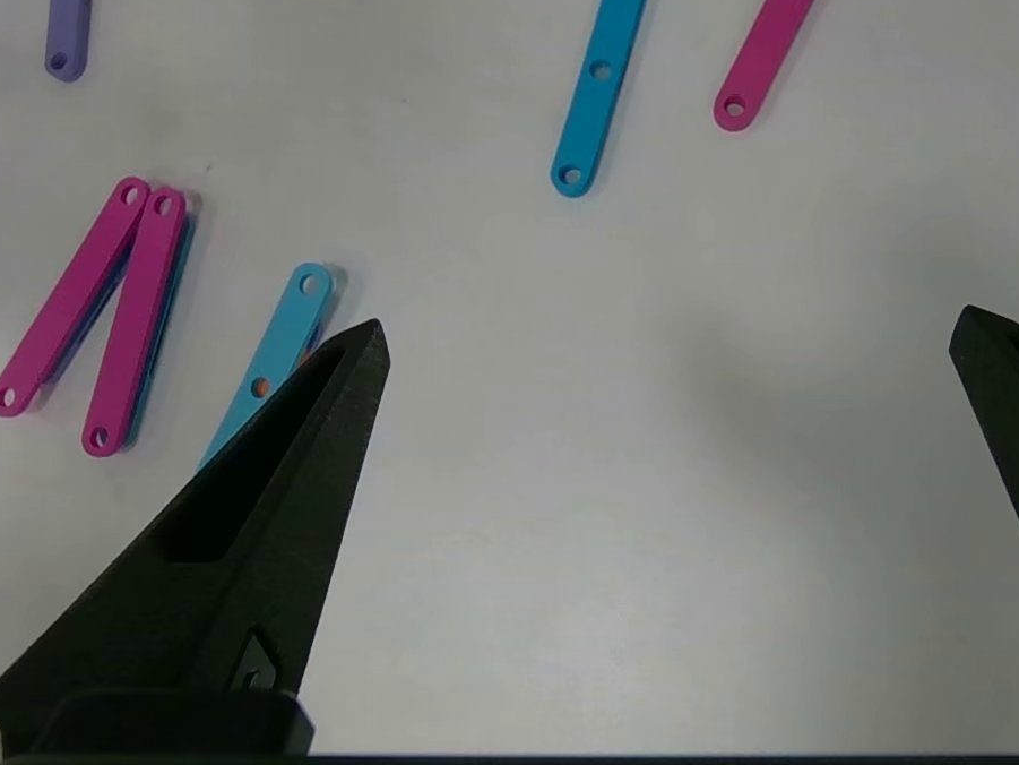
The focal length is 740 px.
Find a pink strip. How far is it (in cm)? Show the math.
Pixel: (163, 223)
Edge pixels: (100, 456), (172, 189)
Apparent size = sqrt((172 - 100)^2 + (456 - 189)^2) = 277 px
Actual size: about 12.8 cm
Distance = focal length * actual size / apparent size = 740 * 12.8 / 277 = 34.2 cm
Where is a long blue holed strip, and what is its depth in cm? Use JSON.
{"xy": [580, 157], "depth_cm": 31.9}
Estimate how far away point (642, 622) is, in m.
0.287
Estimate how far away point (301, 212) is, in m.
0.347
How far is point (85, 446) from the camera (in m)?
0.332
